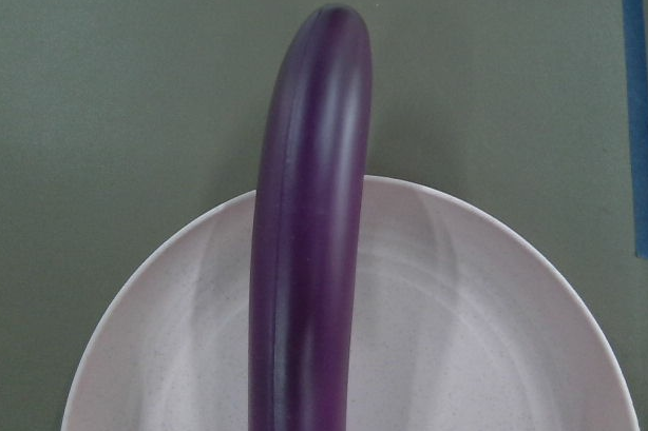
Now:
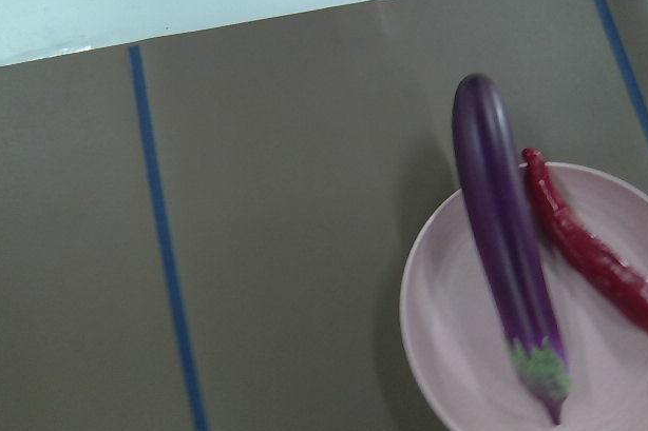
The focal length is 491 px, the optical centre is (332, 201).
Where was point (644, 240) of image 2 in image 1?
[558, 371]
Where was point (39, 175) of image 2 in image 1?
out of view
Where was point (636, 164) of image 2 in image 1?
[601, 239]
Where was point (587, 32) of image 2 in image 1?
[590, 9]
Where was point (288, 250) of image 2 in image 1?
[22, 209]
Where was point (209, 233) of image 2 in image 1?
out of view
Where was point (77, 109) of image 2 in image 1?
out of view
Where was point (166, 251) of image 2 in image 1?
out of view
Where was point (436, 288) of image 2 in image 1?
[190, 333]
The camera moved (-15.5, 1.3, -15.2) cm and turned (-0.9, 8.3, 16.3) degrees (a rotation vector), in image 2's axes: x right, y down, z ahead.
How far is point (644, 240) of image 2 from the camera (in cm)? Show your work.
Match in image 1: (558, 371)
Lens distortion: small
Corrected for the turn = (558, 371) rotated by (0.9, -8.3, -16.3) degrees = (511, 297)
Shift in x = 511 - 644 = -133 px
Pixels from centre = 511 - 332 = 179 px
Depth = (focal length × move right - pixels from centre × move ahead) / shift = (491 × (-15.5) - 179 × (-15.2)) / (-133) = (-7610.5 - (-2720.8)) / (-133) = -4889.7 / (-133) = 36.8 cm
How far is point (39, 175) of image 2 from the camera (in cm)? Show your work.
Match in image 1: out of view, so can't triangulate
Depth ≈ 39.3 cm
